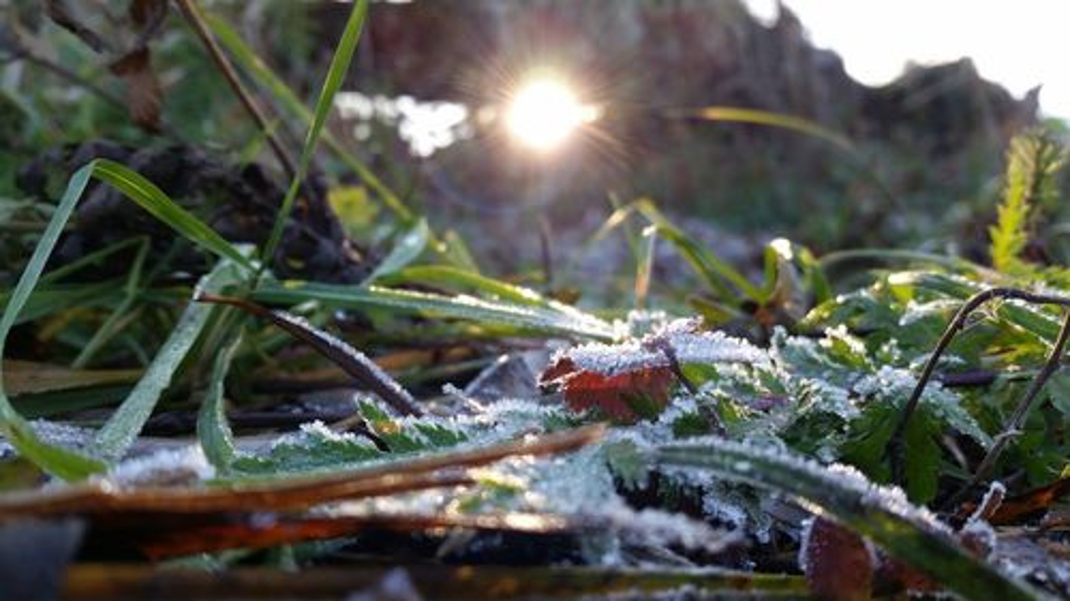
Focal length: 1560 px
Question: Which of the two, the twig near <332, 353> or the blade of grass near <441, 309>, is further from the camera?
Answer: Between the twig near <332, 353> and the blade of grass near <441, 309>, the greater distance from the camera belongs to the blade of grass.

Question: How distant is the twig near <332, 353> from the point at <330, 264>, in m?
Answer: The direct distance between the point at <330, 264> and the twig near <332, 353> works out to 0.126m.

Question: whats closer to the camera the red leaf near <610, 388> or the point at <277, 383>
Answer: Measured from the camera, the closer of the red leaf near <610, 388> and the point at <277, 383> is the red leaf near <610, 388>.

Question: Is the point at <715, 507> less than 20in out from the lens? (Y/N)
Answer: Y

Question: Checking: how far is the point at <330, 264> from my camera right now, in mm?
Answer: The point at <330, 264> has a depth from the camera of 444mm.

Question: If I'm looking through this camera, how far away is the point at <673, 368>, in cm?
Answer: The z-distance from the camera to the point at <673, 368> is 29.0cm.

